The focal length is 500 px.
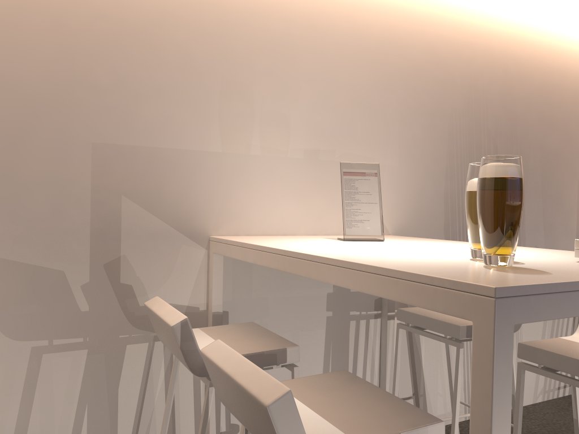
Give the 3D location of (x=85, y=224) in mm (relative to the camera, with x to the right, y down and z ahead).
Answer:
(-793, 27, 1944)

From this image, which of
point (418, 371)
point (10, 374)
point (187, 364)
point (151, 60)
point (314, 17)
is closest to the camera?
point (187, 364)

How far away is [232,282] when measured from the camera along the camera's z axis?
2235 millimetres

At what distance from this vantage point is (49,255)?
1890mm

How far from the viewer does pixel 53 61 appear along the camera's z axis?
188cm

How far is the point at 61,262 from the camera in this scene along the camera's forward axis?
1.91m

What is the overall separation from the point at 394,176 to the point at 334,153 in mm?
392

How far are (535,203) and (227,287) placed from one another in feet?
6.92

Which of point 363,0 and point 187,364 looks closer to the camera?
point 187,364

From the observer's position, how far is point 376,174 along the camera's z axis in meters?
2.14

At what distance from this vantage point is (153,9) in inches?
80.6

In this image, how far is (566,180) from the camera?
10.9 feet

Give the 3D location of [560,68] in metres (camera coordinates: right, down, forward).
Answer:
(1.77, -0.97, 3.27)

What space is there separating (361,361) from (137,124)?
1.59 meters

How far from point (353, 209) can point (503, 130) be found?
148 centimetres

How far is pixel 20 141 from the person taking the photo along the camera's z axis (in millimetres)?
1834

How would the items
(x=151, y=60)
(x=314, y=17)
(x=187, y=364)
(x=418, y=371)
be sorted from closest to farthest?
(x=187, y=364), (x=151, y=60), (x=314, y=17), (x=418, y=371)

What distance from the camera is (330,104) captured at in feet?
8.04

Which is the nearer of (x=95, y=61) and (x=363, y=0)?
(x=95, y=61)

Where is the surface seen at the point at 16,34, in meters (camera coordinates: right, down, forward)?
(-0.99, -0.66, 1.82)

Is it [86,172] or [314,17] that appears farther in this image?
[314,17]

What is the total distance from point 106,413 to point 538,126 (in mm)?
2924

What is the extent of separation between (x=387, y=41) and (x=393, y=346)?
1585mm
